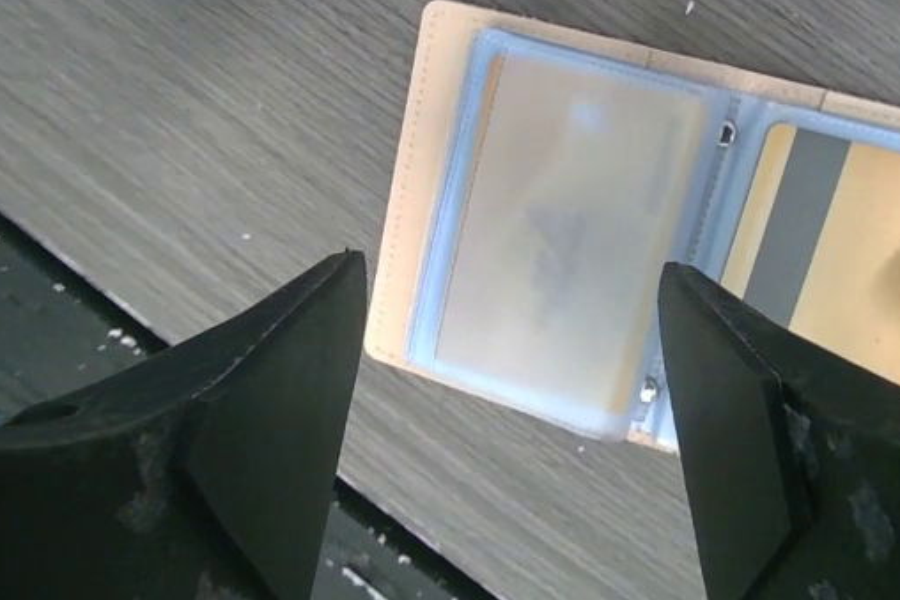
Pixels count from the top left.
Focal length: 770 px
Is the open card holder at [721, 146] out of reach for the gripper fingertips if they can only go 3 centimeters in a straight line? Yep
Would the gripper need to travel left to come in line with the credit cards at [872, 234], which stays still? Nope
